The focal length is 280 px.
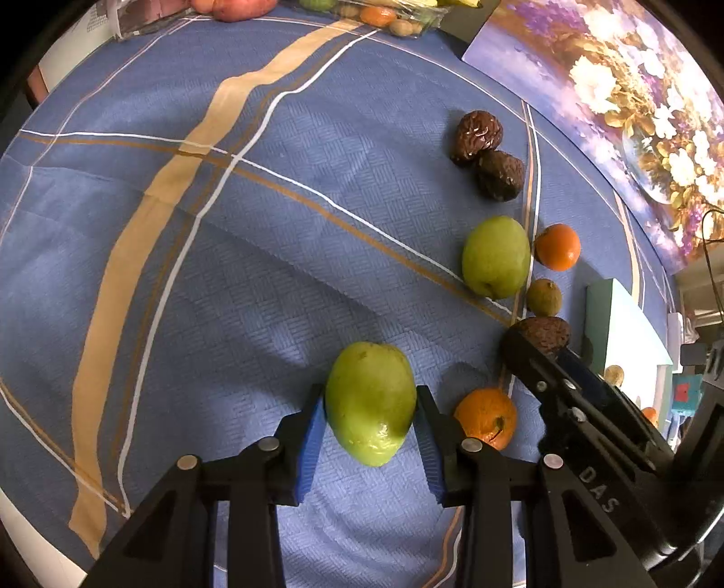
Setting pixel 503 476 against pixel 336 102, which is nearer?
pixel 503 476

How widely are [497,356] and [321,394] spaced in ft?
0.345

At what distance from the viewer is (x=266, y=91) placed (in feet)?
0.430

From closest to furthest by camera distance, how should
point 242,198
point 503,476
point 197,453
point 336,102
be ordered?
point 503,476, point 197,453, point 242,198, point 336,102

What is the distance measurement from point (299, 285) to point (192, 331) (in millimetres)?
56

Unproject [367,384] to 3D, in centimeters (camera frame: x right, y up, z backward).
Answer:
(0.0, -2.4, -9.8)

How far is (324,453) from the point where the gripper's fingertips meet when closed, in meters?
0.037

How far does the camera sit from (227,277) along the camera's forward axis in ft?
0.385

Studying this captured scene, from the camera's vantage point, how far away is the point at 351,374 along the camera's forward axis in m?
0.101

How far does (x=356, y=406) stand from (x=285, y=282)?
66 millimetres

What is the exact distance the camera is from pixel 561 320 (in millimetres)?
141

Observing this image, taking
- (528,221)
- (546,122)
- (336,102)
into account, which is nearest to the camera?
(336,102)

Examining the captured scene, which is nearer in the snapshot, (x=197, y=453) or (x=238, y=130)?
(x=197, y=453)

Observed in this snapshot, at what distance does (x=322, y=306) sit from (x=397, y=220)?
0.063 m

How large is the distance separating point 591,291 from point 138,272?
321 millimetres

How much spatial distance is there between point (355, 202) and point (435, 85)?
16.2 cm

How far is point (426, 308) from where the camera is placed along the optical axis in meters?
0.142

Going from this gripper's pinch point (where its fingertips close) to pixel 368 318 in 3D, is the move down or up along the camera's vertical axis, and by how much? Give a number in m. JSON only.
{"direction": "up", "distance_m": 0.035}

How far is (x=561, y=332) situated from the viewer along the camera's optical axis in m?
0.136

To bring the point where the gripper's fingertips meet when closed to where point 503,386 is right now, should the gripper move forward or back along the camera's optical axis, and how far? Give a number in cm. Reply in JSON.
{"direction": "forward", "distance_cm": 2.0}

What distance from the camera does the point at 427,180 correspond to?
154 millimetres

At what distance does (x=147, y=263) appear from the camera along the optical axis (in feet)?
0.348

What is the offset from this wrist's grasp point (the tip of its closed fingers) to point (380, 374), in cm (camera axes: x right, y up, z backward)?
(0.6, 1.4, 3.0)

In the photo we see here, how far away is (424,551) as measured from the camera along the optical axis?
0.122m

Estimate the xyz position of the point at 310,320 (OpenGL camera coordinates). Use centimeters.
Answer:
(-2.6, -0.1, -12.6)

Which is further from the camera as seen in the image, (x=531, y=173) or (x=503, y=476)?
(x=531, y=173)

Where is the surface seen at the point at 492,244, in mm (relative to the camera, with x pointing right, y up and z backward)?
(63, 37, -126)
